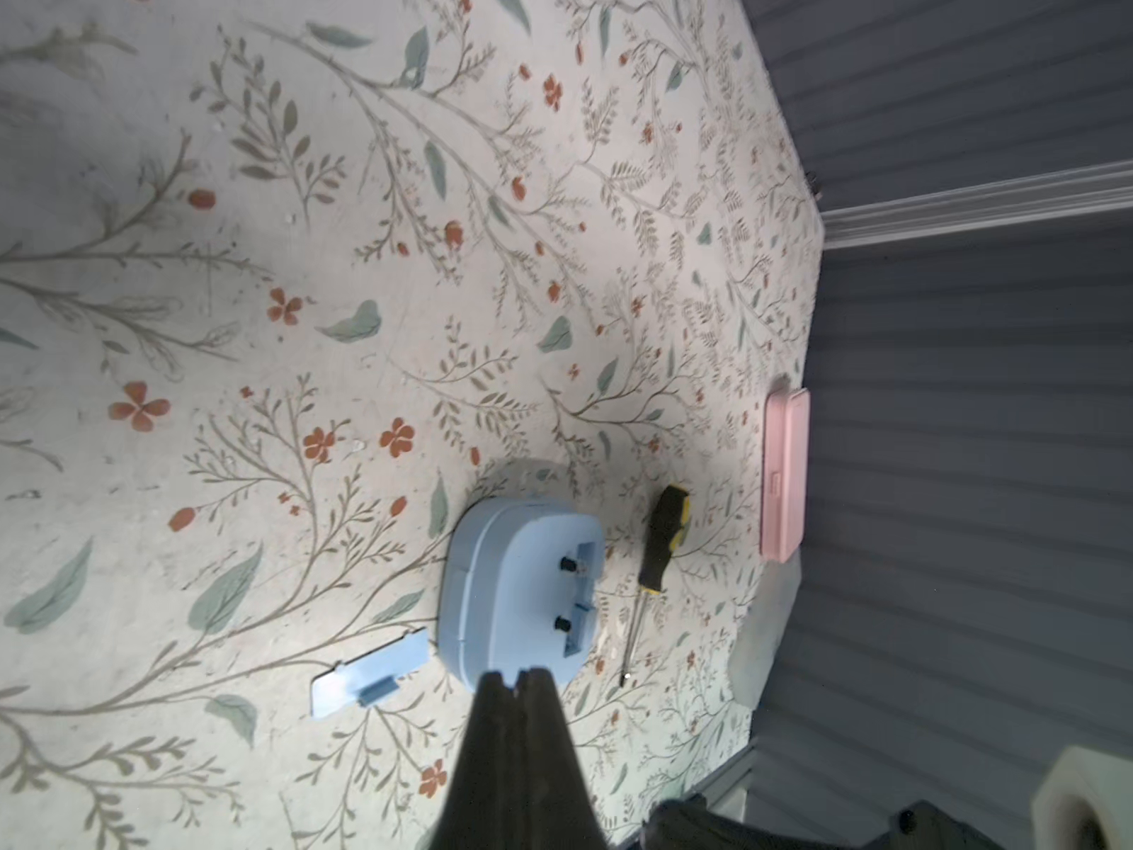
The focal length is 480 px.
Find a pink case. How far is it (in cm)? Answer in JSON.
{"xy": [789, 402], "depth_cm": 55.9}
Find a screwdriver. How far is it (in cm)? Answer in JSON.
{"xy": [667, 526], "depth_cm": 37.4}
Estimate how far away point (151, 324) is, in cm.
14.5
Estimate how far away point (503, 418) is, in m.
0.257
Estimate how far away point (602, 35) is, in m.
0.289
